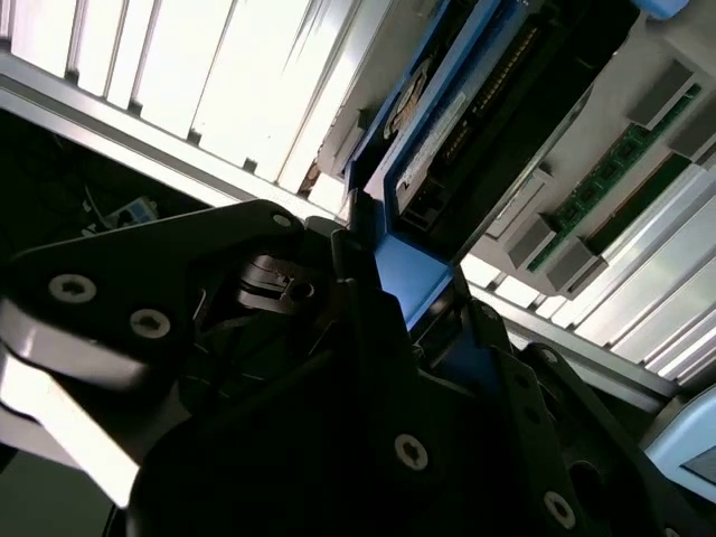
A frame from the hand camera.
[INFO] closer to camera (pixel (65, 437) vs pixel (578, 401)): pixel (65, 437)
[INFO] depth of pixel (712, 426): 361 millimetres
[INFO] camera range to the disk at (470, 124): 124 millimetres
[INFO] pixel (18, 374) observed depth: 65 millimetres
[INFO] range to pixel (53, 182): 1194 millimetres
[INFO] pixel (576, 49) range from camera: 106 millimetres
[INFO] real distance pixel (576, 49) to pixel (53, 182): 1411 millimetres
